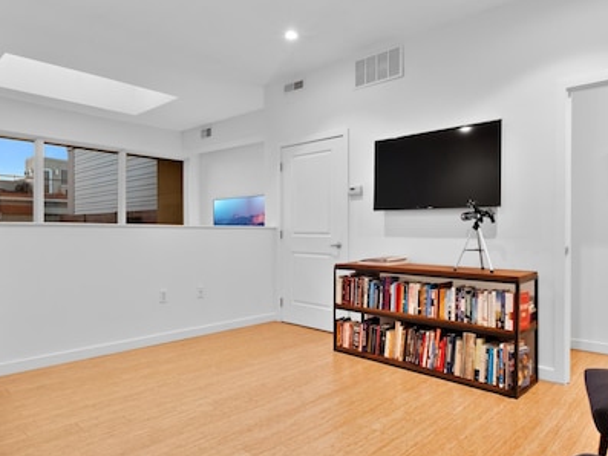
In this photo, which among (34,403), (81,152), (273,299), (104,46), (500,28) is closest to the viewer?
(34,403)

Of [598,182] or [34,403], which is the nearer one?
[34,403]

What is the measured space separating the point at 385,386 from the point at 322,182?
226 centimetres

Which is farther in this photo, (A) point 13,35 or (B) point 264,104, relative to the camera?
(B) point 264,104

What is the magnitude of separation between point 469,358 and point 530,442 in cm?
84

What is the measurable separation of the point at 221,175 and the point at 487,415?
578 cm

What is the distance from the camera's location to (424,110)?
3.87 metres

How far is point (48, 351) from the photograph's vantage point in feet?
11.2

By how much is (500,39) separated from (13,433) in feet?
13.4

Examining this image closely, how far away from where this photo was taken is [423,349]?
334cm

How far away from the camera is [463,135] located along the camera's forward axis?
3.61 meters

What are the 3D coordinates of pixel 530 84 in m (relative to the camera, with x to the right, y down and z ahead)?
(1.63, -1.03, 3.30)

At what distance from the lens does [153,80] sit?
17.1ft

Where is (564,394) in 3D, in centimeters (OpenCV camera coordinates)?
(169, 108, 294)

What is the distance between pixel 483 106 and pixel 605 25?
2.88 feet

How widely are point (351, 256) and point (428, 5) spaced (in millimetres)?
2234

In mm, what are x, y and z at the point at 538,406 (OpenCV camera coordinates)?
(1420, 1085, 2745)

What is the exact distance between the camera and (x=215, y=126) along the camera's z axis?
7168 mm

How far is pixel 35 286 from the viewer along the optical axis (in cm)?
335

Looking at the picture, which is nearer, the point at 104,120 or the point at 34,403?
the point at 34,403

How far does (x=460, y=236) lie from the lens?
3.65m

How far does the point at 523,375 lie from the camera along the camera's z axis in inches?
117

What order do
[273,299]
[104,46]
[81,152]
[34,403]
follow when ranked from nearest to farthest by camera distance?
[34,403]
[104,46]
[273,299]
[81,152]
